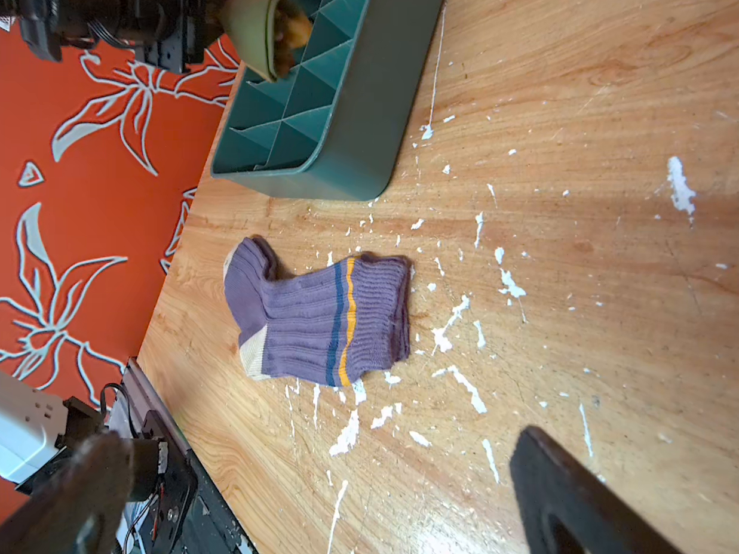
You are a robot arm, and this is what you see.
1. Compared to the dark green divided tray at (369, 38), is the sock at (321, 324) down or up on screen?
down
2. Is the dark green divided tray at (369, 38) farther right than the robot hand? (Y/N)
Y
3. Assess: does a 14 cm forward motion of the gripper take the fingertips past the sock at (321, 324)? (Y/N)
N
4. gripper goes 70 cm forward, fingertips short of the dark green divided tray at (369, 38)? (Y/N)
N
